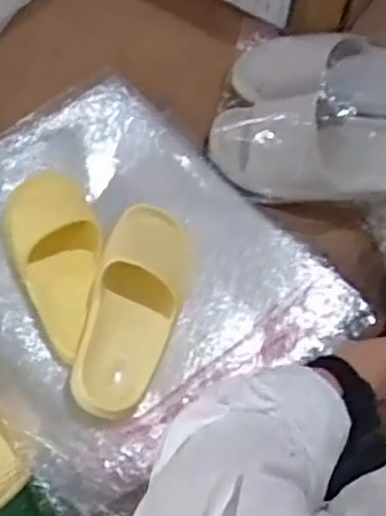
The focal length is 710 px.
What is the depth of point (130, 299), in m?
0.76
